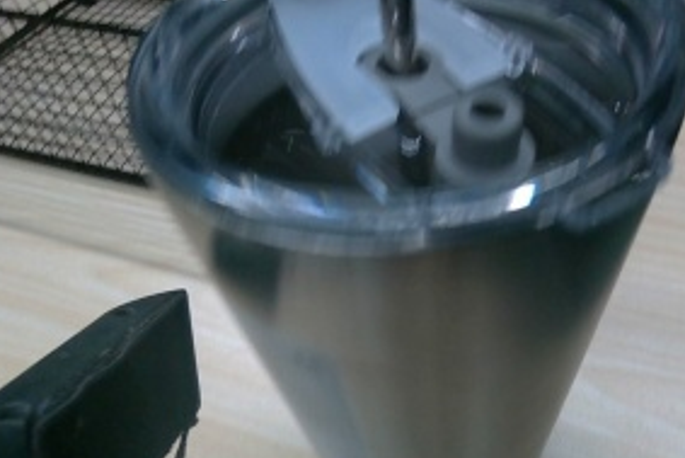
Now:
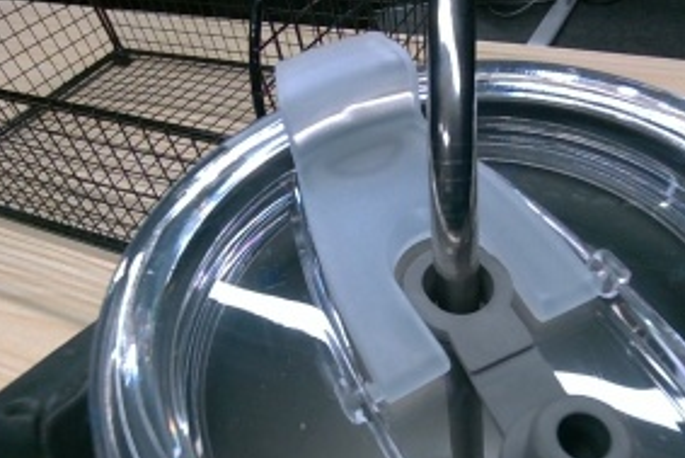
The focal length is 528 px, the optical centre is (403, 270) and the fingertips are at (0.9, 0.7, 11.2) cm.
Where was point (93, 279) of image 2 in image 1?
[79, 203]
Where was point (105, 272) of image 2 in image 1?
[88, 196]
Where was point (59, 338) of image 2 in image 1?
[50, 255]
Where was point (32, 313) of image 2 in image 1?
[21, 235]
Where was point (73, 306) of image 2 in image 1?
[63, 227]
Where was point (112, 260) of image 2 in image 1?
[96, 183]
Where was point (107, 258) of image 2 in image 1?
[91, 183]
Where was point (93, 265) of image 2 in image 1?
[77, 190]
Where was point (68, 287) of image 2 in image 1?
[55, 210]
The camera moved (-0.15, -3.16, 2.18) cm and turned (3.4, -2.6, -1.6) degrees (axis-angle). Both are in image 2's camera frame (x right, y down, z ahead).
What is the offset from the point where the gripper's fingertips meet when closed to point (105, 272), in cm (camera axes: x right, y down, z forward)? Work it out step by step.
In image 1: (88, 196)
Lens distortion: small
Corrected for the turn = (88, 196) rotated by (-3.4, 2.6, 1.6) degrees = (123, 221)
Shift in y = 221 - 272 = -51 px
Pixels from centre = 221 - 270 = -49 px
Depth = (focal length × move down - pixels from centre × move ahead) / shift = (528 × (-3.16) - (-49) × 2.18) / (-51) = (-1668.48 - (-106.82)) / (-51) = -1561.66 / (-51) = 30.6 cm
Right of the camera = (x - centre x) × depth / focal length = (105 - 403) × 30.6 / 528 = -17.3 cm
Down from the camera = (y - centre y) × depth / focal length = (272 - 270) × 30.6 / 528 = 0.1 cm
Offset = (right, down, depth) - fingertips = (-17.3, 0.1, 30.6) - (0.9, 0.7, 11.2) = (-18.2, -0.6, 19.4) cm
Between the fingers? no
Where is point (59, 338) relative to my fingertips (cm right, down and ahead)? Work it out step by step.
In image 1: (50, 255)
Lens distortion: small
Corrected for the turn = (50, 255) rotated by (-3.4, 2.6, 1.6) degrees = (84, 277)
Shift in y = 277 - 338 = -61 px
Pixels from centre = 277 - 270 = 7 px
Depth = (focal length × move down - pixels from centre × move ahead) / shift = (528 × (-3.16) - 7 × 2.18) / (-61) = (-1668.48 - 15.26) / (-61) = -1683.74 / (-61) = 27.6 cm
Right of the camera ≈ -18.1 cm
Down from the camera ≈ 3.6 cm
Offset = (right, down, depth) - fingertips = (-18.1, 3.6, 27.6) - (0.9, 0.7, 11.2) = (-19.0, 2.9, 16.4) cm
Between the fingers? no
